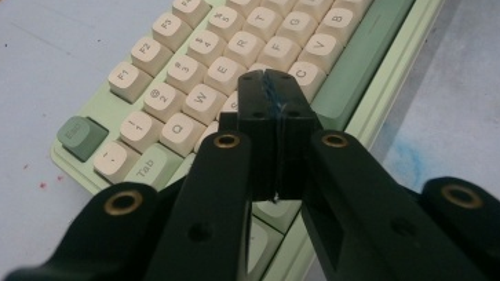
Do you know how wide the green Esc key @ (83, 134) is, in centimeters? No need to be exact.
I'd say 2 cm.
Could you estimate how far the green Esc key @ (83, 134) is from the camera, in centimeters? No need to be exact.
15 cm.
